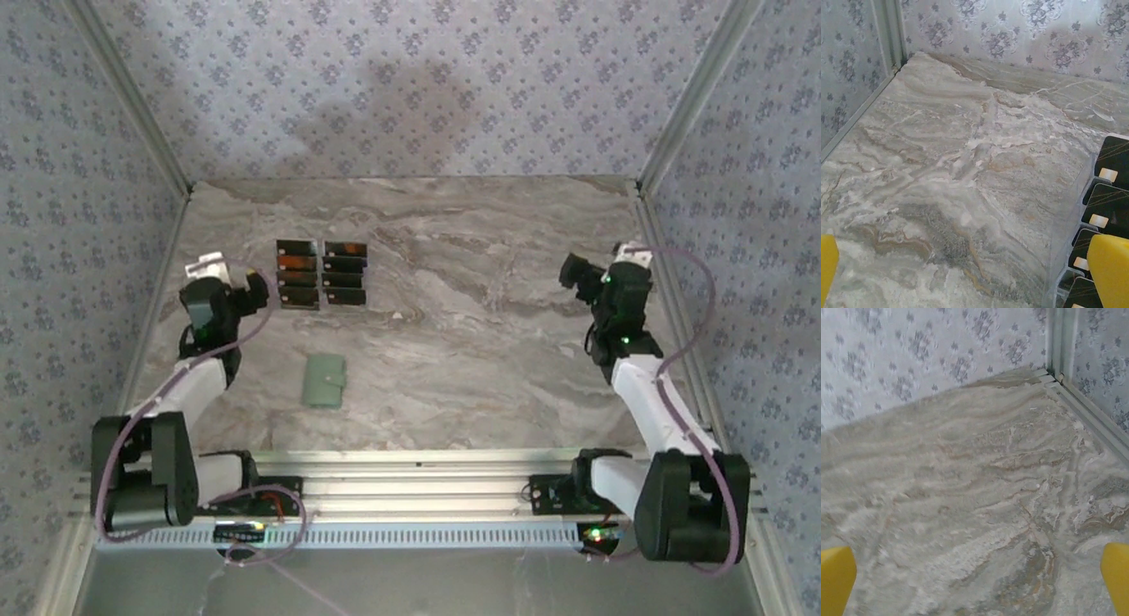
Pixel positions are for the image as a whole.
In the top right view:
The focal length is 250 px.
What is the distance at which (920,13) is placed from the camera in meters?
0.440

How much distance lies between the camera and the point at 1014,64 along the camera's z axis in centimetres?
46.5

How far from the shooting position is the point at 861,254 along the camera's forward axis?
0.222 meters

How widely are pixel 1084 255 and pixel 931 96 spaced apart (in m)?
0.298

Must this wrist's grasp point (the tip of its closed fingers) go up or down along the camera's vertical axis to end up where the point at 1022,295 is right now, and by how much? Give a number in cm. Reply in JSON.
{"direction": "down", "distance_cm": 8.3}

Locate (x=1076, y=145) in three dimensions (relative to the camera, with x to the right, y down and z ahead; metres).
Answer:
(0.132, -0.011, 0.336)

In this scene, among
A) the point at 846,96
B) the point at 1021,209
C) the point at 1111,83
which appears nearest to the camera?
the point at 1021,209

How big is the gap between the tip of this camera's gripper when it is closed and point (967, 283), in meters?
0.143

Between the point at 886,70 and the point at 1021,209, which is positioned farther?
the point at 886,70

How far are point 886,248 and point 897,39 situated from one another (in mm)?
390

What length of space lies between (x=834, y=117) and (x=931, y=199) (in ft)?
0.716

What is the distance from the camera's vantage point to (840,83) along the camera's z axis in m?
0.363

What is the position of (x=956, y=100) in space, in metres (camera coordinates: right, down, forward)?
(-0.028, -0.082, 0.384)

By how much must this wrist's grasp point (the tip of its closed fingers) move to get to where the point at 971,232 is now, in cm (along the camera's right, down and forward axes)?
(0.1, 4.1, 15.2)

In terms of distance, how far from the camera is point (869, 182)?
0.274m

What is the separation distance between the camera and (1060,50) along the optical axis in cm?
43.1

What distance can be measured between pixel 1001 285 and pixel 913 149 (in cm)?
18.3

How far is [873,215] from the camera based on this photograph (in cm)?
24.8

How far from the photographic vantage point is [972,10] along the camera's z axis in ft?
1.375

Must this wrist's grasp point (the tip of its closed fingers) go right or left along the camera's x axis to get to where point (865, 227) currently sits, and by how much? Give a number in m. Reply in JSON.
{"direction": "left", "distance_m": 0.103}

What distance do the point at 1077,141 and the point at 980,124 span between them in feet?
0.428

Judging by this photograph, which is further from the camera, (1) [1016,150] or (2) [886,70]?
(2) [886,70]

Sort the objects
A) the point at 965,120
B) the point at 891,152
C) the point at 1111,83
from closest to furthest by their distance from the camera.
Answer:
1. the point at 891,152
2. the point at 965,120
3. the point at 1111,83

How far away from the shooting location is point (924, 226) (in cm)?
24.5

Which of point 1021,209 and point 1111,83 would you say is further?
point 1111,83

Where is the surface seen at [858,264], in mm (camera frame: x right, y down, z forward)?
(-104, 98, 217)

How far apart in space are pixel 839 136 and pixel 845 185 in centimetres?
13.5
